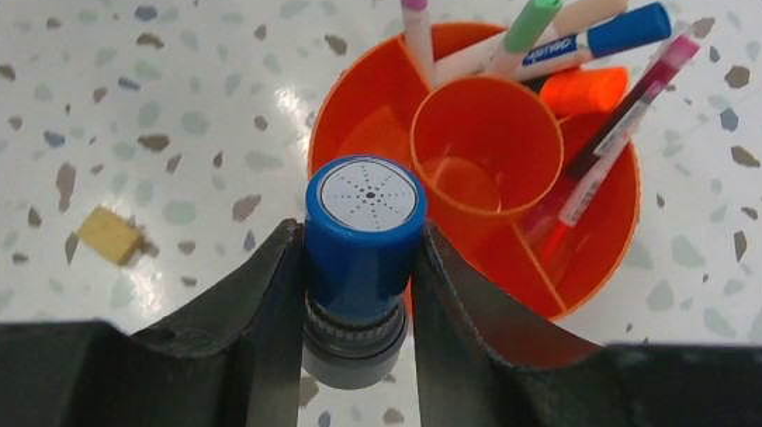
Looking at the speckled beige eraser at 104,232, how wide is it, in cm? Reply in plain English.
The speckled beige eraser at 104,232 has a width of 2.2 cm.
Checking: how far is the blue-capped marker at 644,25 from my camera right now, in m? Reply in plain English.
The blue-capped marker at 644,25 has a depth from the camera of 0.227 m.
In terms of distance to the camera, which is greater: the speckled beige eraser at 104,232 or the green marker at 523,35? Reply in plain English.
Of the speckled beige eraser at 104,232 and the green marker at 523,35, the camera is farther from the speckled beige eraser.
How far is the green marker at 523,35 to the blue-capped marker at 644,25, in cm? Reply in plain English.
The green marker at 523,35 and the blue-capped marker at 644,25 sit about 5.0 cm from each other.
